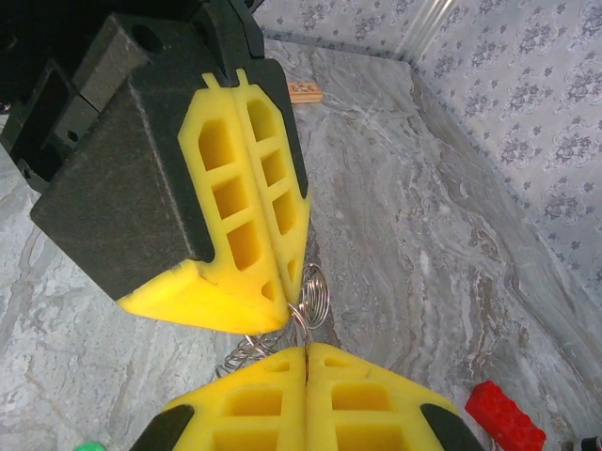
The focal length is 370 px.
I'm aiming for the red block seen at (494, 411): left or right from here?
Right!

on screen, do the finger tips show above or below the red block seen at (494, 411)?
Above

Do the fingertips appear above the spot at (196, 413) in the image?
Yes

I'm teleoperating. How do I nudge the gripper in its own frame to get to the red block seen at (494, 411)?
170 mm right, then 214 mm down, then 151 mm forward

